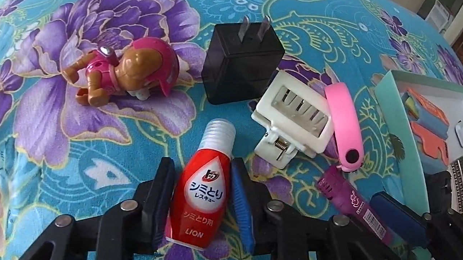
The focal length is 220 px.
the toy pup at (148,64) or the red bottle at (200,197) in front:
the red bottle
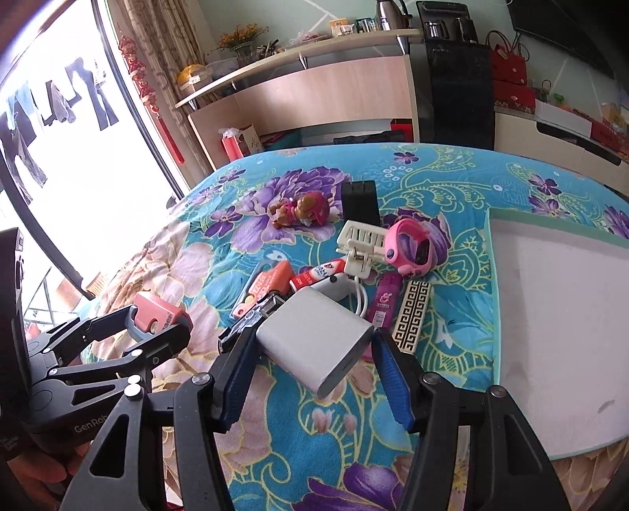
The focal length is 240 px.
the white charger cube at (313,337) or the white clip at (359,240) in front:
the white charger cube
